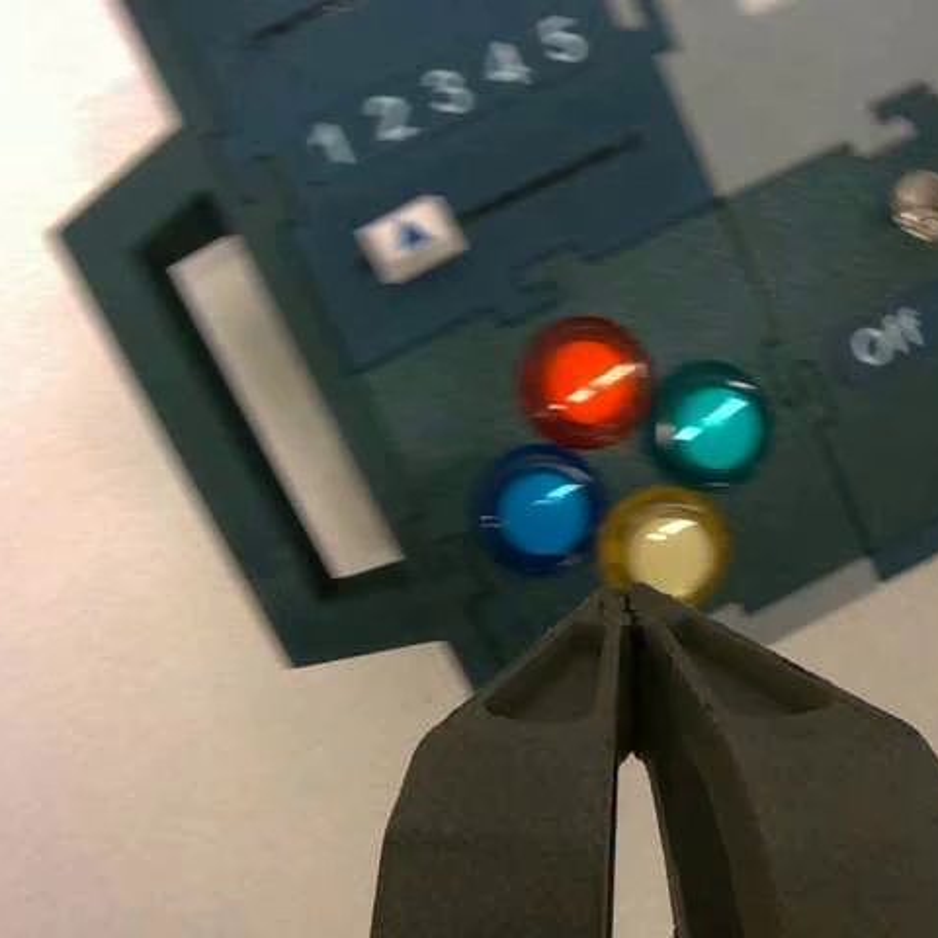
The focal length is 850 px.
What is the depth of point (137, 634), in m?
0.29
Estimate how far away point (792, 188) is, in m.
0.21
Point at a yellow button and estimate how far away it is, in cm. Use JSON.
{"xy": [665, 542], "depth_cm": 21.2}
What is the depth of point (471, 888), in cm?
6.9
